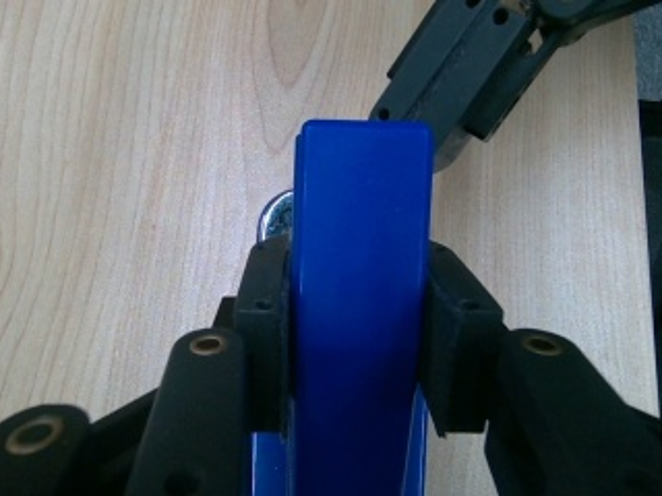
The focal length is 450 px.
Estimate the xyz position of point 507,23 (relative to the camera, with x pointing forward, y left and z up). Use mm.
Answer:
(87, -33, 43)

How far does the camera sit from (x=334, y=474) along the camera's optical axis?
74 millimetres

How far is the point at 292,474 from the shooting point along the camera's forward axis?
7.5 centimetres

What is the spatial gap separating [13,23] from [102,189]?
0.087 metres

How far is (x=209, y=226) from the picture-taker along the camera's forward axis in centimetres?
15.8

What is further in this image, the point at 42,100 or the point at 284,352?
the point at 42,100

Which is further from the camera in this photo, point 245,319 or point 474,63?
point 474,63

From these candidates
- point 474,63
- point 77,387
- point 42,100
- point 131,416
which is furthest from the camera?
point 42,100

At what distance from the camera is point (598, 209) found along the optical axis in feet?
0.544

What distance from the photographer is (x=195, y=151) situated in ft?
0.541

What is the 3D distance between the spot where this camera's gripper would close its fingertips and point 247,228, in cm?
5.6

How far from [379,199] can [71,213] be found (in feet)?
0.438

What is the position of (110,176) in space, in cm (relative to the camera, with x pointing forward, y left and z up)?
(16.1, 8.2, 2.7)

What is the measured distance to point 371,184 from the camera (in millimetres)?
70

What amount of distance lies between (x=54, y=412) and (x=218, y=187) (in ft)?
0.374

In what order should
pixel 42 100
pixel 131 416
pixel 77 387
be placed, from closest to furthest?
pixel 131 416 < pixel 77 387 < pixel 42 100

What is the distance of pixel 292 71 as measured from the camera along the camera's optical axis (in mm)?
175

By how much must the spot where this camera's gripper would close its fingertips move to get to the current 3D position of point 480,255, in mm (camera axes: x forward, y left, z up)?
(46, -50, 5)

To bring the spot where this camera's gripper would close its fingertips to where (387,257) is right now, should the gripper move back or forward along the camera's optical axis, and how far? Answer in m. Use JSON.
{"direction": "back", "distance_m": 0.043}

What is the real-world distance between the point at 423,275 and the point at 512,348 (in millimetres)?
16

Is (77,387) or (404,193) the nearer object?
(404,193)

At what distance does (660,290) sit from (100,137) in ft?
0.874

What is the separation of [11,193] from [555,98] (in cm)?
20.8

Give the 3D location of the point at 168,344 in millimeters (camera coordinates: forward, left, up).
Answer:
(147, 54, -32)

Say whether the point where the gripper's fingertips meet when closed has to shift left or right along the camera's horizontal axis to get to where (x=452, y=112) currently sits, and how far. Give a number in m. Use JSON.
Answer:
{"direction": "right", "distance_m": 0.023}

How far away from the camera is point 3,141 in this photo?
0.162 m

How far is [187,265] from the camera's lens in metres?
0.154
